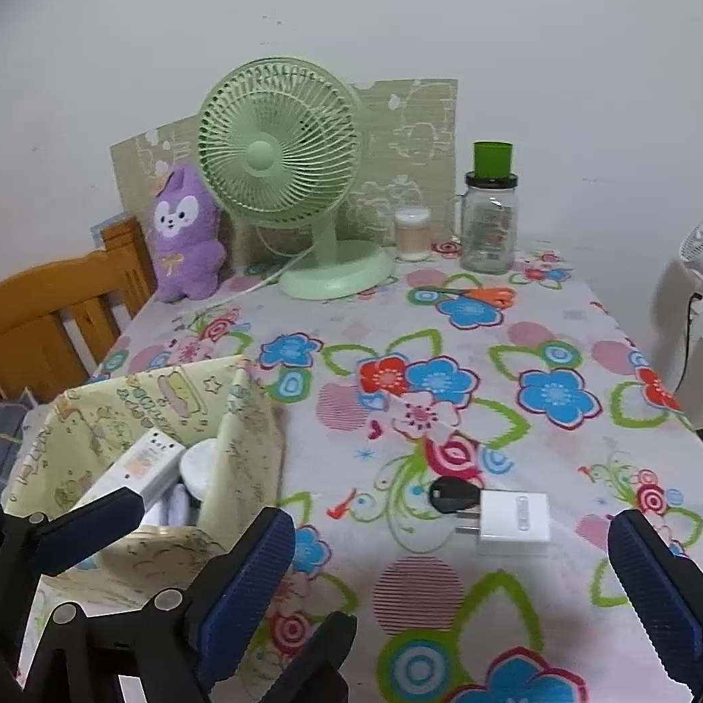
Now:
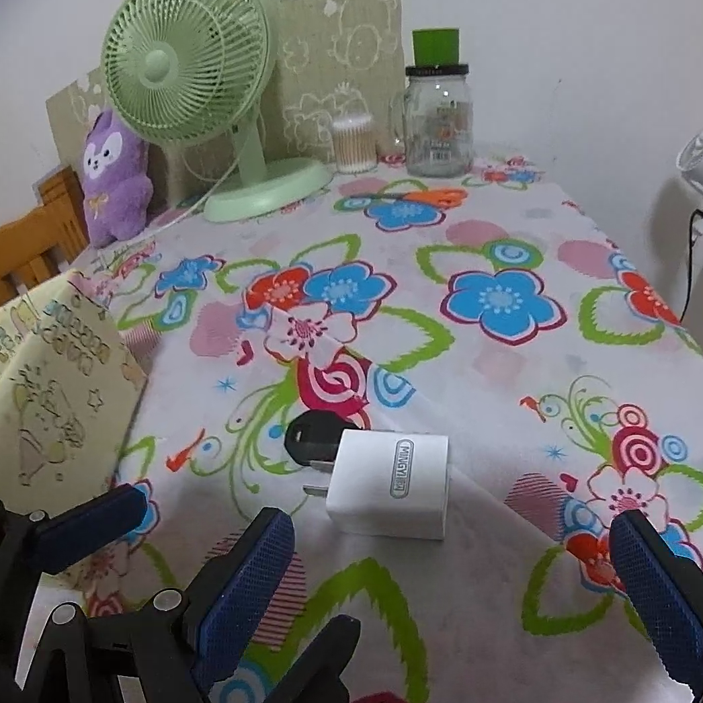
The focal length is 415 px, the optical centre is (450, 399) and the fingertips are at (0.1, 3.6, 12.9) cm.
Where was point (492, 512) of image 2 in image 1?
[570, 538]
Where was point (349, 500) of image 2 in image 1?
[493, 534]
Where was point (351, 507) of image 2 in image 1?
[494, 539]
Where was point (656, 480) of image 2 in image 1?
[663, 517]
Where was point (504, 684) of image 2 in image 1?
[586, 636]
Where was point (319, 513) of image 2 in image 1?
[466, 544]
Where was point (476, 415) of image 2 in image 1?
[552, 479]
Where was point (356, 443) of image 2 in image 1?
[491, 499]
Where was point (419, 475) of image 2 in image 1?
[533, 518]
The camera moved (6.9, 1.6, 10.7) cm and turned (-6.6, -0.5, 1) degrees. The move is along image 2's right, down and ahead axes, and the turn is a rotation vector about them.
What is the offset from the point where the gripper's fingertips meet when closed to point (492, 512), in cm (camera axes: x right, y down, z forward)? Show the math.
Same point in image 1: (570, 538)
Lens distortion: too large to triangulate
Estimated depth: about 16.9 cm
Right of the camera: about 1.8 cm
Down from the camera: about 4.8 cm
From the fingertips = (right, down, depth) - fingertips = (1.8, 4.8, 16.9) - (0.1, 3.6, 12.9) = (1.7, 1.2, 4.0) cm
Between the fingers? no
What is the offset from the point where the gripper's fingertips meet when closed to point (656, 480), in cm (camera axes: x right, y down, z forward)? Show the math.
Same point in image 1: (663, 517)
Lens distortion: too large to triangulate
Estimated depth: about 17.6 cm
Right of the camera: about 9.8 cm
Down from the camera: about 3.8 cm
From the fingertips = (right, down, depth) - fingertips = (9.8, 3.8, 17.6) - (0.1, 3.6, 12.9) = (9.7, 0.2, 4.7) cm
Between the fingers? no
